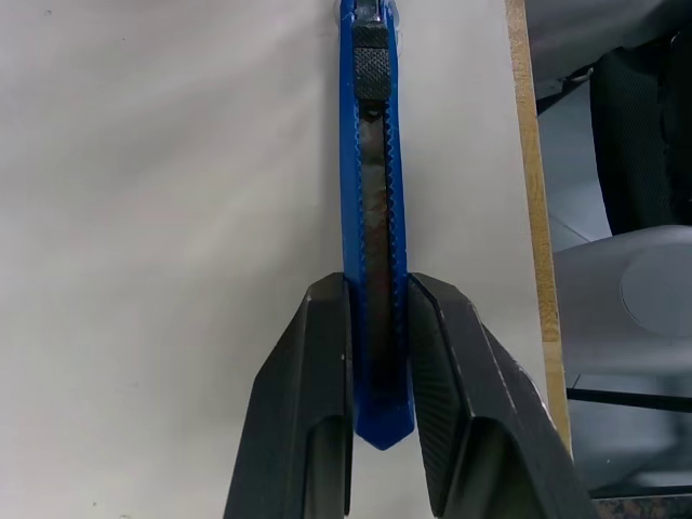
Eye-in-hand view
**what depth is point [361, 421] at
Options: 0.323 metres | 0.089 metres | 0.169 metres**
0.089 metres

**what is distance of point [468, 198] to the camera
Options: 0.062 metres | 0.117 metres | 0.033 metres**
0.117 metres

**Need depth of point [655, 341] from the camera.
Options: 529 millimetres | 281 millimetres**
281 millimetres

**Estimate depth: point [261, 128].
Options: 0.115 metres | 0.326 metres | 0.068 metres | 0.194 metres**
0.115 metres

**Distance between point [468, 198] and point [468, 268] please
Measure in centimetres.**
2.0 centimetres

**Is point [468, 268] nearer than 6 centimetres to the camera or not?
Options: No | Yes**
No

